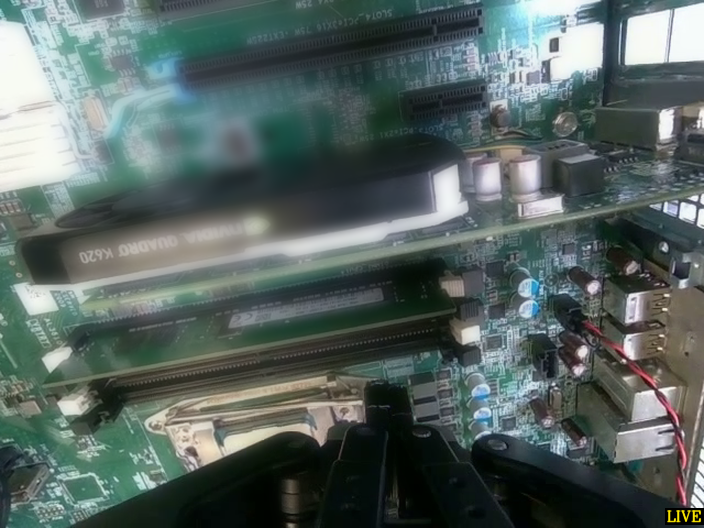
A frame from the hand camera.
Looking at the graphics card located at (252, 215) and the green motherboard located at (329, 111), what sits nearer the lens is the graphics card.
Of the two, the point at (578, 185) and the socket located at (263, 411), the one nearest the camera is the point at (578, 185).
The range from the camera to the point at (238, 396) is 7.1 inches.
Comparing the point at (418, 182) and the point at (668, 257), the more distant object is the point at (668, 257).
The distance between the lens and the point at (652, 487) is 7.5 inches.
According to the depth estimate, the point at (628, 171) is 3.9 inches from the camera.
